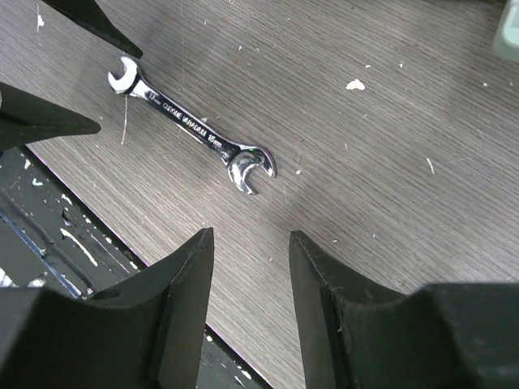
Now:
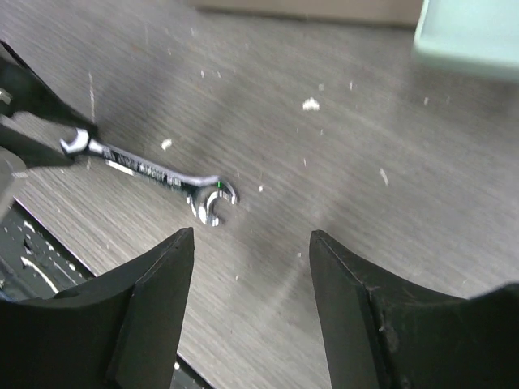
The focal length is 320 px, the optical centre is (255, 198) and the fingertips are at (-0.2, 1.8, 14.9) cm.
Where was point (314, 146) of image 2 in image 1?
[356, 130]
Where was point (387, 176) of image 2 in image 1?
[433, 165]
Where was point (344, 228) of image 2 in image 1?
[383, 216]
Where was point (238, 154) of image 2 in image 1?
[275, 135]
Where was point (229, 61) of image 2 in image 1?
[269, 36]
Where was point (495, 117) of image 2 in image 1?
out of view
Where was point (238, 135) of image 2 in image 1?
[275, 115]
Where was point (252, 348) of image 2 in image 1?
[283, 328]
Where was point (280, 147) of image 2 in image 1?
[320, 129]
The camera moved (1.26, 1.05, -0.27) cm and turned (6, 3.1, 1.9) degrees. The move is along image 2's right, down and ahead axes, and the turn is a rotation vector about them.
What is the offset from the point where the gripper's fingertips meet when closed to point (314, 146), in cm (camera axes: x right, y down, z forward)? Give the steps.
In image 1: (356, 130)
Lens distortion: small
With the camera's turn undone = (356, 130) rotated by (-6, -3.1, -1.9) degrees = (334, 162)
Shift in x = 334 - 314 = 20 px
Pixels from centre = 334 - 255 = 79 px
Depth = (focal length * move right - pixels from centre * move ahead) / shift = (320 * 1.26 - 79 * (-0.27)) / 20 = (403.2 - (-21.33)) / 20 = 424.53 / 20 = 21.2 cm
Right of the camera = (x - centre x) * depth / focal length = (314 - 255) * 21.2 / 320 = 3.9 cm
Down from the camera = (y - centre y) * depth / focal length = (146 - 198) * 21.2 / 320 = -3.4 cm
From the fingertips = (right, down, depth) - fingertips = (3.9, -3.4, 21.2) - (-0.2, 1.8, 14.9) = (4.1, -5.2, 6.3) cm
Is that point where the fingertips would close? no
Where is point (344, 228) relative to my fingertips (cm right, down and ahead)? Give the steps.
In image 1: (383, 216)
Lens distortion: small
With the camera's turn undone = (383, 216) rotated by (-6, -3.1, -1.9) degrees = (366, 245)
Shift in x = 366 - 344 = 22 px
Pixels from centre = 366 - 255 = 111 px
Depth = (focal length * move right - pixels from centre * move ahead) / shift = (320 * 1.26 - 111 * (-0.27)) / 22 = (403.2 - (-29.97)) / 22 = 433.17 / 22 = 19.7 cm
Right of the camera = (x - centre x) * depth / focal length = (344 - 255) * 19.7 / 320 = 5.5 cm
Down from the camera = (y - centre y) * depth / focal length = (228 - 198) * 19.7 / 320 = 1.8 cm
From the fingertips = (right, down, depth) - fingertips = (5.5, 1.8, 19.7) - (-0.2, 1.8, 14.9) = (5.7, 0.0, 4.8) cm
Is that point where the fingertips would close? no
